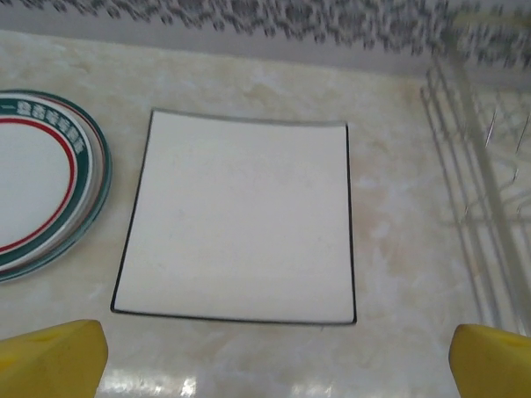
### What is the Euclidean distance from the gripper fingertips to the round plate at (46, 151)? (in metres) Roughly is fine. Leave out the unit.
0.35

